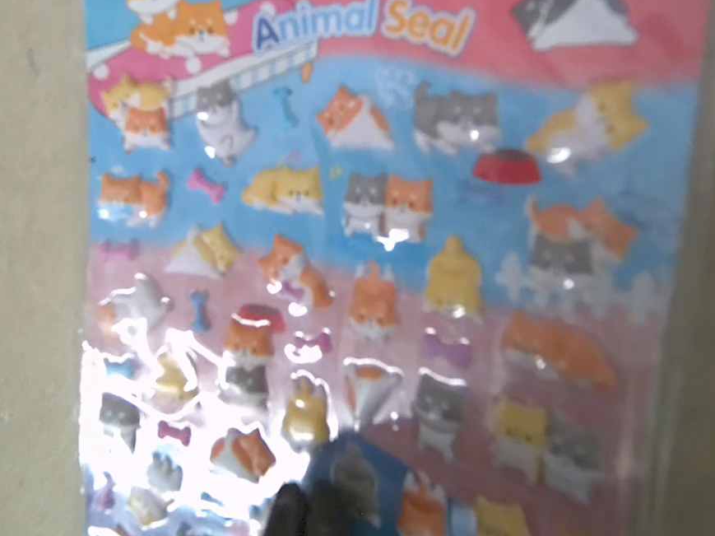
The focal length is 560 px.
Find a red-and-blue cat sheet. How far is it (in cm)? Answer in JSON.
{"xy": [394, 150], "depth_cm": 8.6}
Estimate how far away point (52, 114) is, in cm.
12.3
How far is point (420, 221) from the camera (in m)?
0.085
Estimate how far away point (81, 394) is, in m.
0.124
